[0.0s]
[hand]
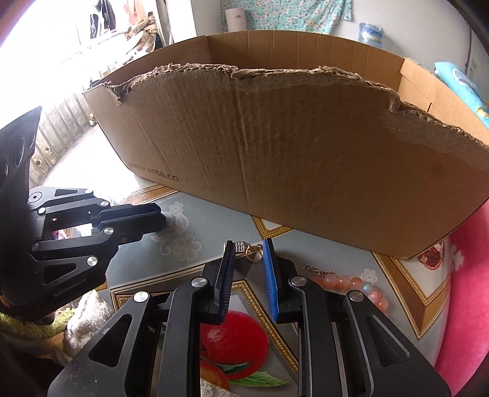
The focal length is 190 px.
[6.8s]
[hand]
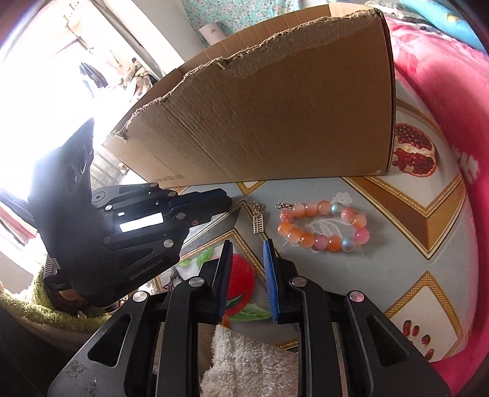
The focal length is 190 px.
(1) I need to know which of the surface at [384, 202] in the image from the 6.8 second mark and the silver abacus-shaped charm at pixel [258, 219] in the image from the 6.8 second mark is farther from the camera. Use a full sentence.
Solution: Out of the surface at [384, 202] in the image from the 6.8 second mark and the silver abacus-shaped charm at pixel [258, 219] in the image from the 6.8 second mark, the one further from the camera is the silver abacus-shaped charm at pixel [258, 219] in the image from the 6.8 second mark.
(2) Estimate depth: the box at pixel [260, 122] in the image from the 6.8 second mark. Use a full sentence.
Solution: Looking through the camera, the box at pixel [260, 122] in the image from the 6.8 second mark is about 4.5 inches away.
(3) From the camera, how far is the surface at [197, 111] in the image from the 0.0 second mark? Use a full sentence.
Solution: The range from the camera to the surface at [197, 111] in the image from the 0.0 second mark is 3.1 inches.
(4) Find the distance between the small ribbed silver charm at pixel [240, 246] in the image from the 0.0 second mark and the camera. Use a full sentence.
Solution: The small ribbed silver charm at pixel [240, 246] in the image from the 0.0 second mark is at a depth of 5.4 inches.
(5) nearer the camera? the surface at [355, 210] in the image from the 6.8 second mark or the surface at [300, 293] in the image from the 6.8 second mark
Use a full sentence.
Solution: Looking at the surface at [355, 210] in the image from the 6.8 second mark and the surface at [300, 293] in the image from the 6.8 second mark, what sits nearer the lens is the surface at [300, 293] in the image from the 6.8 second mark.
